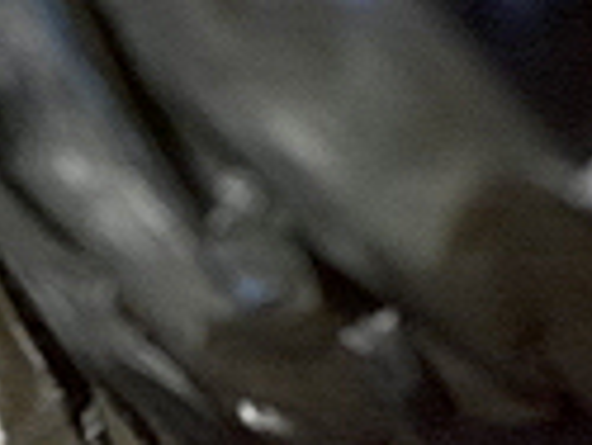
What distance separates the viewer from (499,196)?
0.122 m

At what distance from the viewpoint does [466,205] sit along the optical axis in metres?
0.124

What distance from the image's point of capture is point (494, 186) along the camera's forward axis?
0.121 meters

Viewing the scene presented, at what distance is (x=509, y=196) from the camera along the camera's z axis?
0.121 meters
